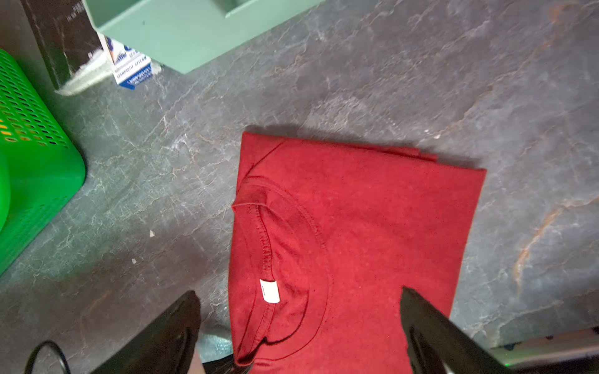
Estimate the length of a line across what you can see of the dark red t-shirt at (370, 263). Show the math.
Actual size ~ 23.3 cm
Opposite edges: (231, 251), (458, 272)
Size in pixels = sqrt((458 - 231)**2 + (272 - 251)**2) = 228 px
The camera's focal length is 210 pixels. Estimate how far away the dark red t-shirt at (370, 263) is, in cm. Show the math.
Depth = focal length * actual size / size in pixels = 210 * 23.3 / 228 = 21.5 cm
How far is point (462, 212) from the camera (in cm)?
18.9
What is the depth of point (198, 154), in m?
0.247
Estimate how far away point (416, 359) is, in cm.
8.3
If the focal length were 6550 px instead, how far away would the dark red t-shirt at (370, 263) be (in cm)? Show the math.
Depth = focal length * actual size / size in pixels = 6550 * 23.3 / 228 = 669.4 cm
